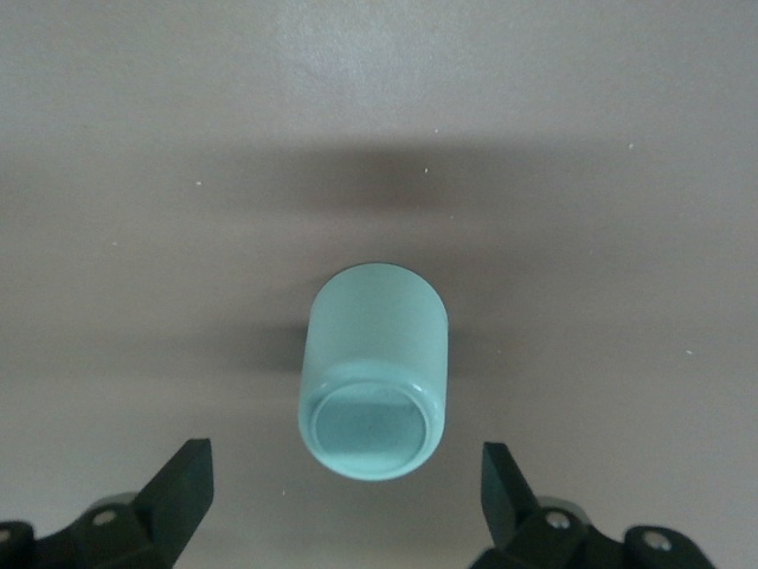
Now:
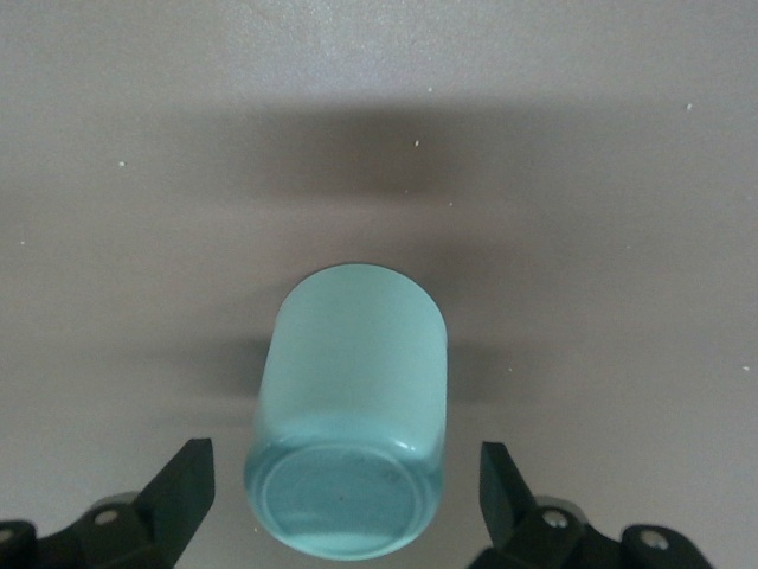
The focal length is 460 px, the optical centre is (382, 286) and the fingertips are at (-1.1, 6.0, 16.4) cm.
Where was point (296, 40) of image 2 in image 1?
[337, 94]
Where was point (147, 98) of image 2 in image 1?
[222, 135]
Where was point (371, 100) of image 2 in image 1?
[392, 138]
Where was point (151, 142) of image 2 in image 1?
[223, 167]
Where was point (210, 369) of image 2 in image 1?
[256, 347]
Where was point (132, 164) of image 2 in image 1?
[207, 183]
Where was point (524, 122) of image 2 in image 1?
[507, 156]
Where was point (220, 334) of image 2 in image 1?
[266, 319]
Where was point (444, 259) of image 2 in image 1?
[447, 260]
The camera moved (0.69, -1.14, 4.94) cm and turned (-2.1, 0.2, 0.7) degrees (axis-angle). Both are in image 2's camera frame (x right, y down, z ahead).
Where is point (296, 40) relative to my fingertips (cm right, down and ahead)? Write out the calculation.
Same point in image 1: (337, 94)
Lens distortion: small
Corrected for the turn = (337, 94) rotated by (2.1, -0.2, -0.7) degrees = (332, 74)
Disparity in x = 332 - 296 = 36 px
Pixels from centre = 332 - 382 = -50 px
Depth = (focal length · move right - pixels from centre · move ahead) / disparity = (460 · 0.69 - (-50) · 4.94) / 36 = (317.4 - (-247)) / 36 = 564.4 / 36 = 15.7 cm
Right of the camera = (x - centre x) · depth / focal length = (296 - 382) · 15.7 / 460 = -2.9 cm
Down from the camera = (y - centre y) · depth / focal length = (40 - 286) · 15.7 / 460 = -8.4 cm
From the fingertips = (right, down, depth) - fingertips = (-2.9, -8.4, 15.7) - (-1.1, 6.0, 16.4) = (-1.8, -14.4, -0.7) cm
Between the fingers? no
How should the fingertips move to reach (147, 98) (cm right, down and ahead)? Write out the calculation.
Same point in image 1: (222, 135)
Lens distortion: small
Corrected for the turn = (222, 135) rotated by (2.1, -0.2, -0.7) degrees = (216, 118)
Disparity in x = 216 - 147 = 69 px
Pixels from centre = 216 - 382 = -166 px
Depth = (focal length · move right - pixels from centre · move ahead) / disparity = (460 · 0.69 - (-166) · 4.94) / 69 = (317.4 - (-820.04)) / 69 = 1137.44 / 69 = 16.5 cm
Right of the camera = (x - centre x) · depth / focal length = (147 - 382) · 16.5 / 460 = -8.4 cm
Down from the camera = (y - centre y) · depth / focal length = (98 - 286) · 16.5 / 460 = -6.7 cm
From the fingertips = (right, down, depth) - fingertips = (-8.4, -6.7, 16.5) - (-1.1, 6.0, 16.4) = (-7.3, -12.7, 0.1) cm
Between the fingers? no
